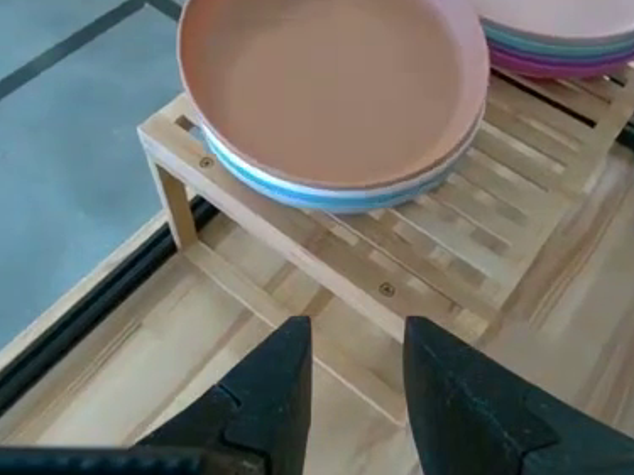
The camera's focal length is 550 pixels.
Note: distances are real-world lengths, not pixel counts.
Distance between the spot at pixel (601, 56) and the spot at pixel (146, 365) please
Answer:
~41.0cm
Distance between the spot at pixel (98, 335) and the spot at pixel (273, 355) please
Answer:
~42.2cm
Distance between the spot at pixel (281, 171) and the spot at pixel (247, 286) please
Answer:
~19.3cm
